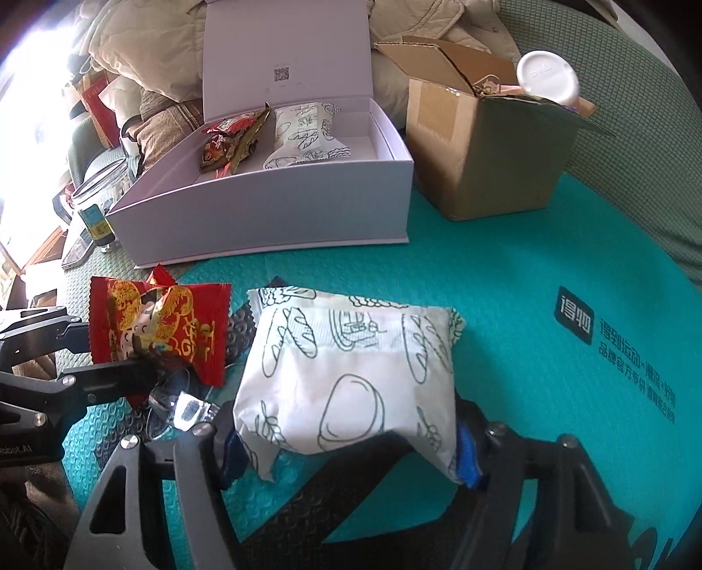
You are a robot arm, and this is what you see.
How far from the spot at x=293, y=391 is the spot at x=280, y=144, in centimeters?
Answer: roughly 25.8 centimeters
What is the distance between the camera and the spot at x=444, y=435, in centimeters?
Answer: Its depth is about 7.2 centimeters.
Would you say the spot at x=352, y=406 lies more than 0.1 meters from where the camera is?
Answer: no
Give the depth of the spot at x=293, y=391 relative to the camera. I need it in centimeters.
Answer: That's 7.7 centimeters.
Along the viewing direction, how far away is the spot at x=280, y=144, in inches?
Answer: I'd estimate 9.4 inches.
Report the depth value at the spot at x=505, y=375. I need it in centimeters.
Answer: It's about 12.3 centimeters away.
